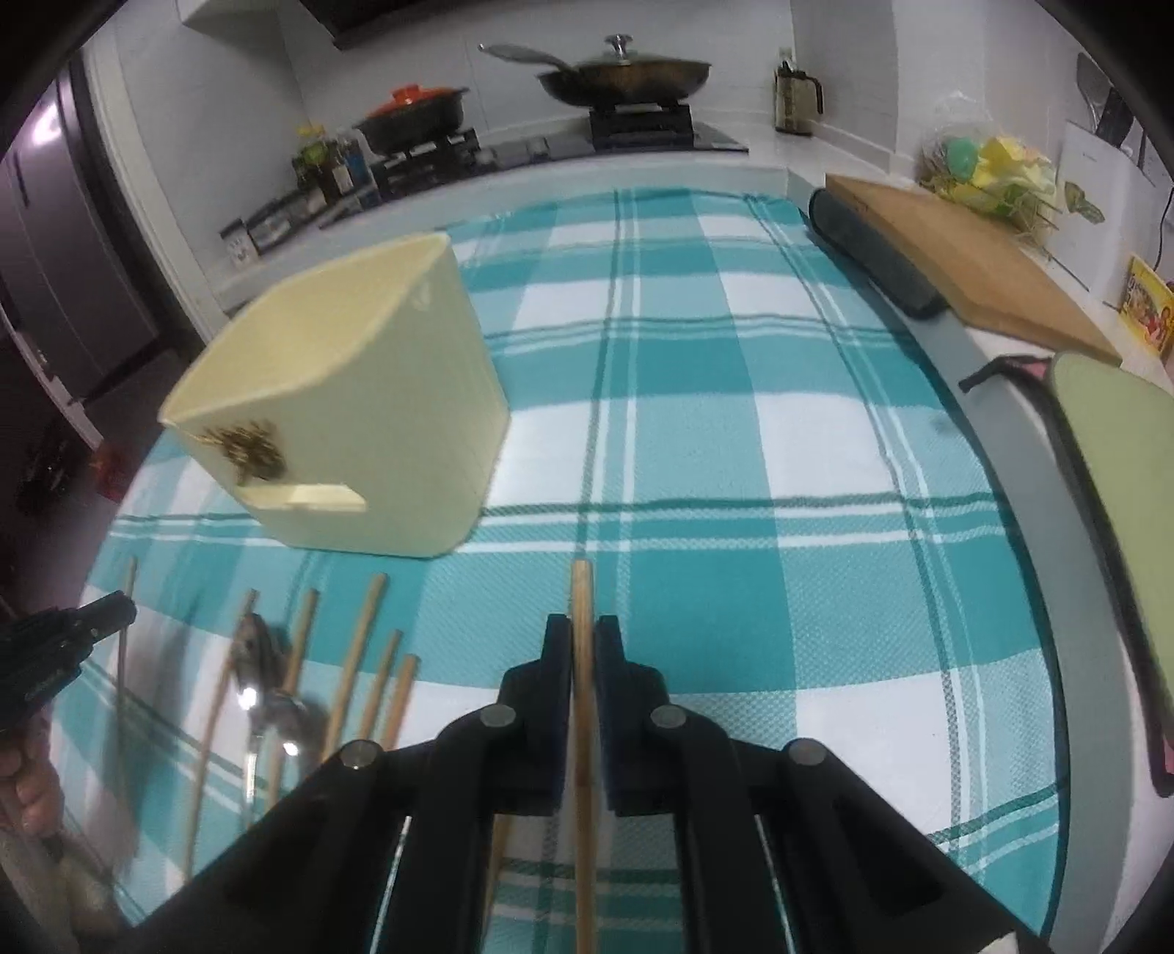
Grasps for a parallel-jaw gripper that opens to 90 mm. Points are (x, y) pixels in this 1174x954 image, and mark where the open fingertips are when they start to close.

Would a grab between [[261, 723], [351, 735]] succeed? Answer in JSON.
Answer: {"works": true}

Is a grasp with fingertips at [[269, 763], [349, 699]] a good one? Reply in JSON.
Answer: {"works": true}

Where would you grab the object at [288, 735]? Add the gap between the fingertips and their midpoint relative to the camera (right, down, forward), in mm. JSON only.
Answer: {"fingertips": [[272, 743], [340, 715]], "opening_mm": 50, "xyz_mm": [-135, 109, 172]}

